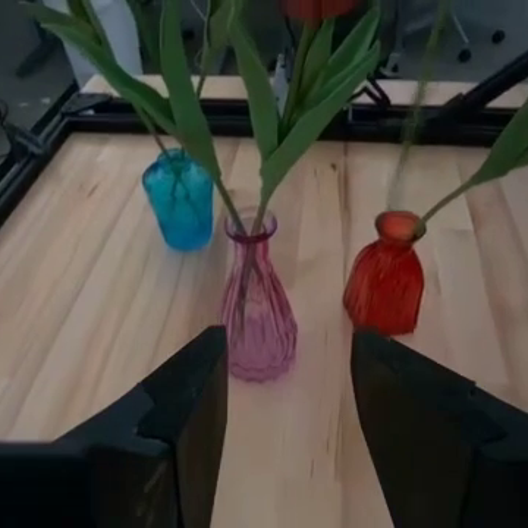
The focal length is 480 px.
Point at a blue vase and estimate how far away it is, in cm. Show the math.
Position in the image: (176, 178)
Edge pixels: (166, 154), (202, 246)
Size in the image = sqrt((202 - 166)^2 + (246 - 154)^2) = 99 px
Physical size: about 10.1 cm
Distance = focal length * physical size / size in the image = 480 * 10.1 / 99 = 49.0 cm
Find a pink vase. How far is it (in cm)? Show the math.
Position in the image: (257, 316)
Edge pixels: (223, 303), (284, 294)
Size in the image = sqrt((284 - 223)^2 + (303 - 294)^2) = 62 px
Physical size: about 4.9 cm
Distance = focal length * physical size / size in the image = 480 * 4.9 / 62 = 37.9 cm
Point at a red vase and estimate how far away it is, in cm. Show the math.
Position in the image: (385, 288)
Edge pixels: (353, 264), (422, 279)
Size in the image = sqrt((422 - 353)^2 + (279 - 264)^2) = 71 px
Physical size: about 5.6 cm
Distance = focal length * physical size / size in the image = 480 * 5.6 / 71 = 37.9 cm
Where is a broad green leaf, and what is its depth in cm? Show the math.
Position in the image: (316, 118)
Edge pixels: (262, 184), (377, 44)
Size in the image = sqrt((377 - 262)^2 + (184 - 44)^2) = 181 px
Physical size: about 8.8 cm
Distance = focal length * physical size / size in the image = 480 * 8.8 / 181 = 23.3 cm
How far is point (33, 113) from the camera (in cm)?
246.3
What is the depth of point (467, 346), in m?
0.407
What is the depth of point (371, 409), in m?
0.093
